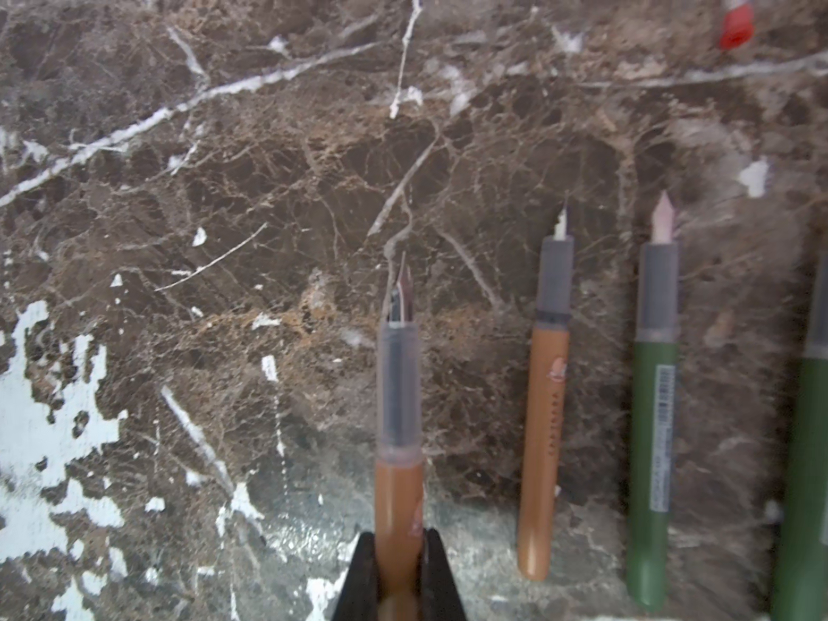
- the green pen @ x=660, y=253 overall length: 13 centimeters
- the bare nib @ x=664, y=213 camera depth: 12 centimeters
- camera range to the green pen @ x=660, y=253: 12 centimeters
